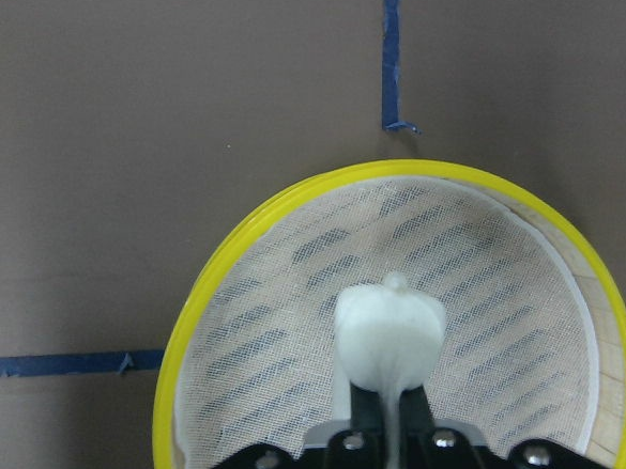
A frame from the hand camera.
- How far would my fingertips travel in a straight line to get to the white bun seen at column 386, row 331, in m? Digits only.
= 0.023
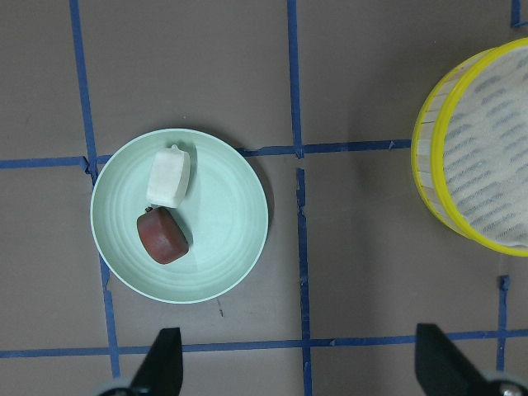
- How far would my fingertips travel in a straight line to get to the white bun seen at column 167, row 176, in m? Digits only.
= 0.291
